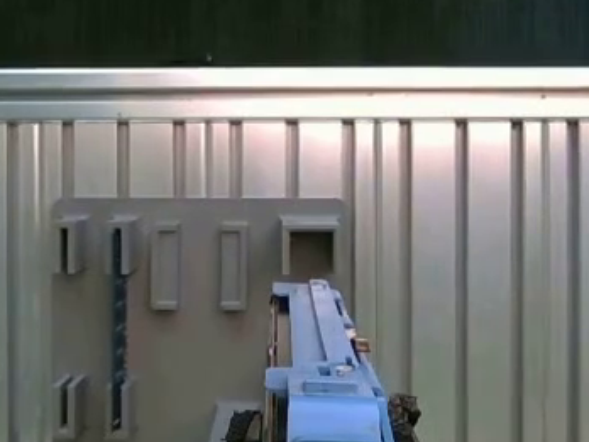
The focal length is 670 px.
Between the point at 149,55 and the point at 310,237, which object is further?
the point at 149,55

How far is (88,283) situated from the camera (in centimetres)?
46.6

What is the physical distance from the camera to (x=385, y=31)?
1.248 meters

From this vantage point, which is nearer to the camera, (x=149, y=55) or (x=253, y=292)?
(x=253, y=292)

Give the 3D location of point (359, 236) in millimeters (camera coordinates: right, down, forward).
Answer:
(46, 10, 476)

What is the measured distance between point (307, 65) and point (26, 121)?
0.850m

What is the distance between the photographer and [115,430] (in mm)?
455

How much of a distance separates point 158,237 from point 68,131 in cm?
10.1

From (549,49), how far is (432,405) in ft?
3.199

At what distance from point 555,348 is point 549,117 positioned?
6.41 inches

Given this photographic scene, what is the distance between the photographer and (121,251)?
0.446 metres

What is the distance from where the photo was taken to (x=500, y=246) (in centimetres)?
47.8

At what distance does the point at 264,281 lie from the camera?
467mm

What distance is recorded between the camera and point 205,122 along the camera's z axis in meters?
0.467

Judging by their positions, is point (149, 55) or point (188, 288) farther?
point (149, 55)

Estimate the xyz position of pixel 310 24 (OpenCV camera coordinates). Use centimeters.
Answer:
(3.0, -37.2, 124.5)

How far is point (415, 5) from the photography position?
1.244 metres

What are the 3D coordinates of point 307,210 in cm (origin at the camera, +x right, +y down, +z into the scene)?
(0.9, -0.8, 46.5)

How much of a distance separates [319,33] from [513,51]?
0.372m

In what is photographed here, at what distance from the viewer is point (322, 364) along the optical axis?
164mm

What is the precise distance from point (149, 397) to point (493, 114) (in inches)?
12.24
